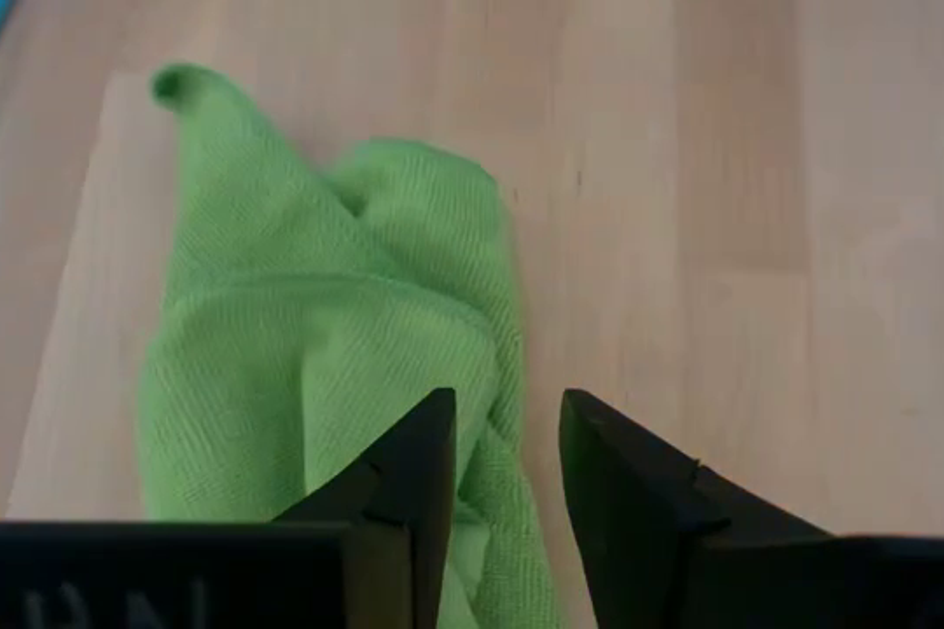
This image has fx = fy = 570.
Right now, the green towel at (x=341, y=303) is 7.5 centimetres from the gripper tips.
